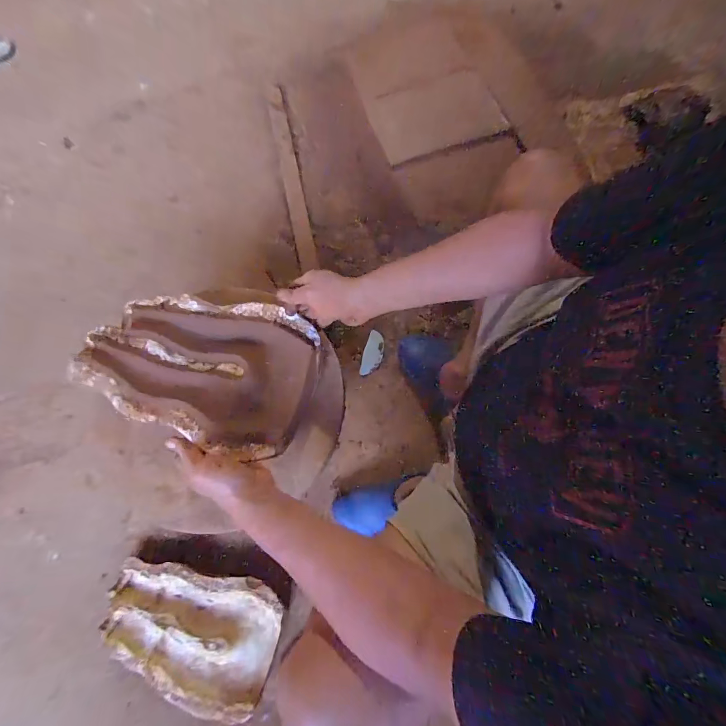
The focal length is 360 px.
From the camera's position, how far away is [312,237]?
104.5cm

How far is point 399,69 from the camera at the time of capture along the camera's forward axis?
3.816 feet

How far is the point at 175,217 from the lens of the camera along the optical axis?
1.116 meters

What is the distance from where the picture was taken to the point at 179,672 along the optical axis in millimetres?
667

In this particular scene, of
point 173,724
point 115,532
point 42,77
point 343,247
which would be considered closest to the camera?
point 173,724

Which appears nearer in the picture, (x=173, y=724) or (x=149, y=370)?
(x=149, y=370)

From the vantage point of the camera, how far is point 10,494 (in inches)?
31.28

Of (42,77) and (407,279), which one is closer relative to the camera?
(407,279)

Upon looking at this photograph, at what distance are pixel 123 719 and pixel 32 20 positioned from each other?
2.298 meters

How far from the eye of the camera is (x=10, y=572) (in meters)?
0.759

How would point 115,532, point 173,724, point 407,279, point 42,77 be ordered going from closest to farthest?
point 407,279 → point 173,724 → point 115,532 → point 42,77

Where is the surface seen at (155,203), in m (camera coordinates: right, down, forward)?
(-0.624, -0.478, 1.079)

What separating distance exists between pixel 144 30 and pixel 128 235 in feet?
3.330

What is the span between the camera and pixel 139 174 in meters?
1.035

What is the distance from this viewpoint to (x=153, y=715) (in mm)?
667

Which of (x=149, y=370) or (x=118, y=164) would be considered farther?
(x=118, y=164)

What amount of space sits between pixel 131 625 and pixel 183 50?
6.615 ft

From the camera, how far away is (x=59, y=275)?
1.026 meters

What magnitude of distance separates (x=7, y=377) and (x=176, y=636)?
2.434ft

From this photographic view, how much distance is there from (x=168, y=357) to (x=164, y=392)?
2.16 inches

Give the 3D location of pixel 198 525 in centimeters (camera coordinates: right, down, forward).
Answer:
(-23.6, 23.4, 51.6)

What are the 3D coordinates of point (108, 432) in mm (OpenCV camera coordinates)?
(-413, 114, 583)

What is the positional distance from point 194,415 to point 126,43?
5.913ft
